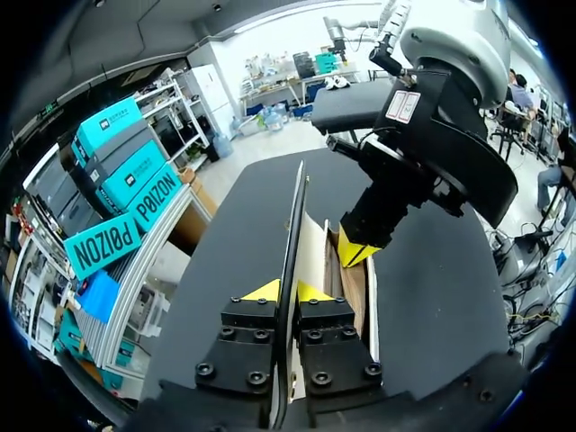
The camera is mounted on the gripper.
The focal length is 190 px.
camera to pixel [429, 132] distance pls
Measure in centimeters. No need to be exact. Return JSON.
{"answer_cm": 7}
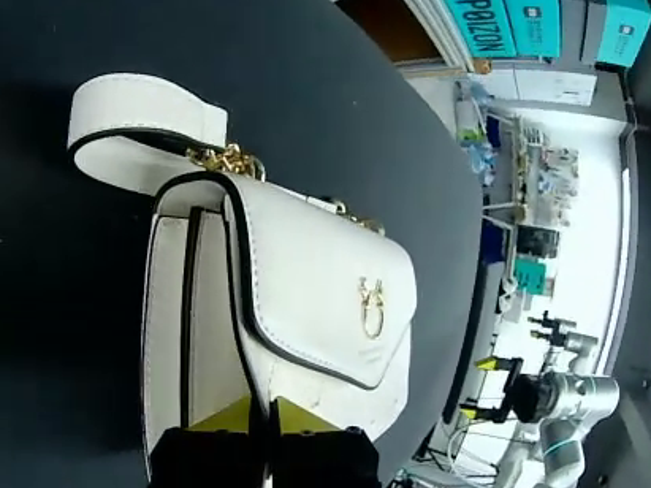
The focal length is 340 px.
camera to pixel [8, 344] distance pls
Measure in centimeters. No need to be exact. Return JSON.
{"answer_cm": 8}
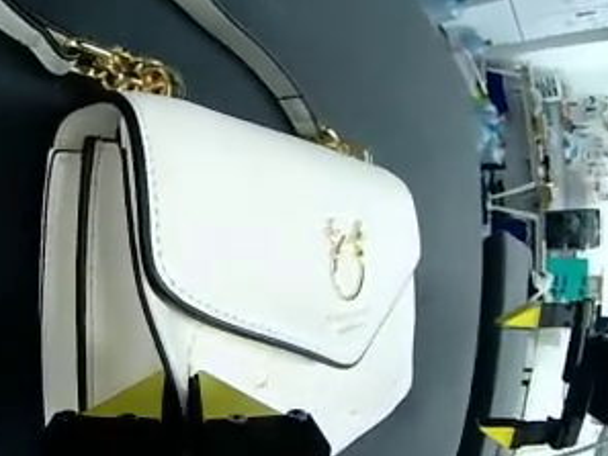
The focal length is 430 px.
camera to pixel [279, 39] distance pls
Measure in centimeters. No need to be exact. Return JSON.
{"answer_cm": 25}
